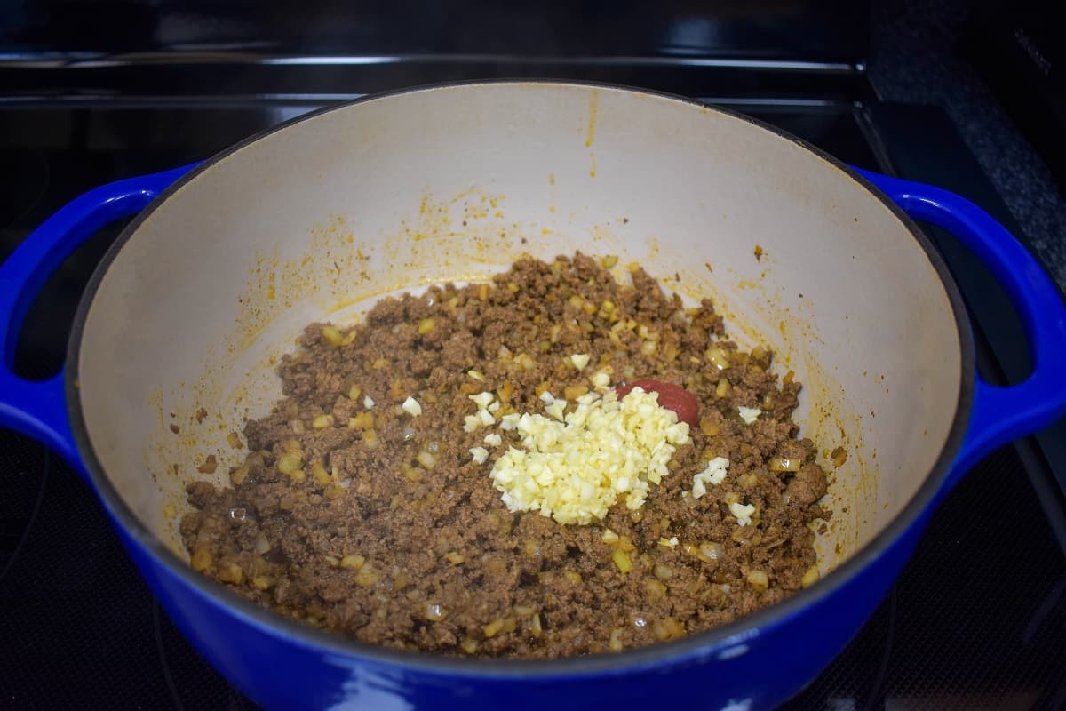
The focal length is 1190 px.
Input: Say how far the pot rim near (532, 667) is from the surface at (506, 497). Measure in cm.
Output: That's roughly 16.8 cm.
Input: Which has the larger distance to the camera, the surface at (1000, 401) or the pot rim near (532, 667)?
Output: Probably the surface at (1000, 401).
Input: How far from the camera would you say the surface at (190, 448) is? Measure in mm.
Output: Looks like 507 mm.
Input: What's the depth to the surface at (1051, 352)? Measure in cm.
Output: About 41.5 cm from the camera.
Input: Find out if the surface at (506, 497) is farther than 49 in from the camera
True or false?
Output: false
